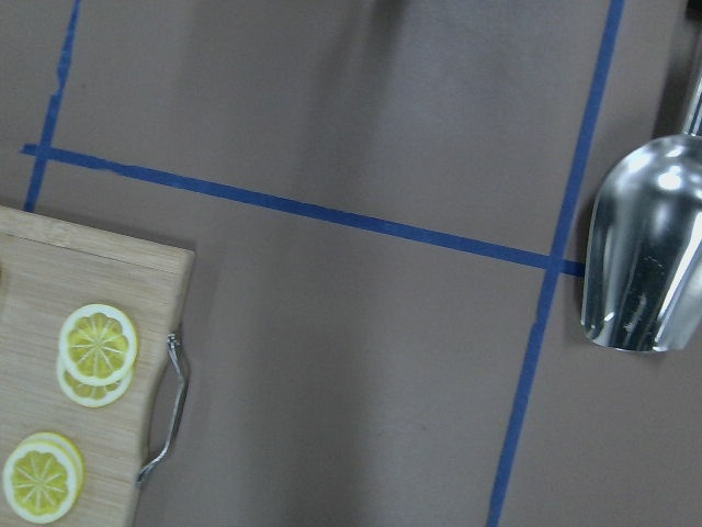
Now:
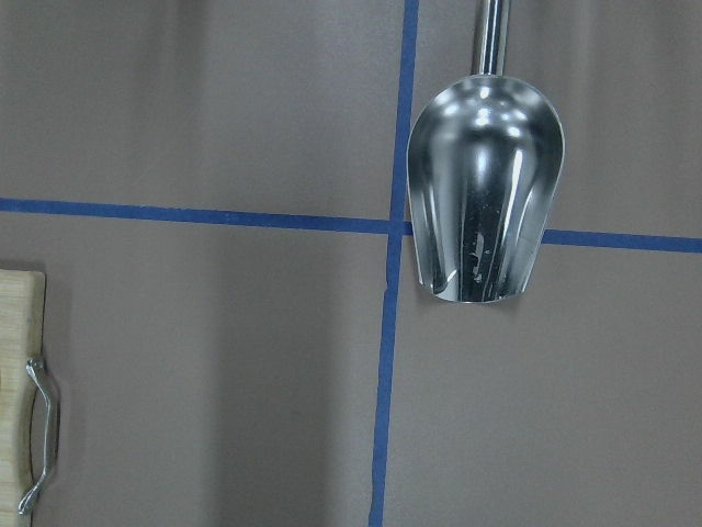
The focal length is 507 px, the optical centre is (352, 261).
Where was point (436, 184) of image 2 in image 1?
[614, 231]
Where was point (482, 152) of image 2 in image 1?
[662, 208]
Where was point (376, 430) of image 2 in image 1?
[503, 458]
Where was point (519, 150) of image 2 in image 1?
[700, 212]
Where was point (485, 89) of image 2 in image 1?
[680, 148]
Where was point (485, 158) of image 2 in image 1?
[664, 215]
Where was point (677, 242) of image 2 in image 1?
out of view
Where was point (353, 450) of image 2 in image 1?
[477, 473]
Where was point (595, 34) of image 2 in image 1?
out of view
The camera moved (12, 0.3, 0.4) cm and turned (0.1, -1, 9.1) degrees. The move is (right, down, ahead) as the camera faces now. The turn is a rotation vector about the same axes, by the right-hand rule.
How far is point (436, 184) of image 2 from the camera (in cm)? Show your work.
Same point in image 1: (614, 231)
Lens distortion: small
With the camera's turn undone = (614, 231) rotated by (-0.1, 1, -9.1) degrees = (617, 189)
Parallax in x = 617 - 436 = 181 px
Pixels from centre = 617 - 352 = 265 px
Depth = (focal length · move right - pixels from centre · move ahead) / parallax = (507 · 12 - 265 · 0.4) / 181 = (6084 - 106) / 181 = 5978 / 181 = 33.0 cm
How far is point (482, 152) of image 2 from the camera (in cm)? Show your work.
Same point in image 1: (662, 208)
Lens distortion: small
With the camera's turn undone = (662, 208) rotated by (-0.1, 1, -9.1) degrees = (662, 159)
Parallax in x = 662 - 482 = 180 px
Pixels from centre = 662 - 352 = 310 px
Depth = (focal length · move right - pixels from centre · move ahead) / parallax = (507 · 12 - 310 · 0.4) / 180 = (6084 - 124) / 180 = 5960 / 180 = 33.1 cm
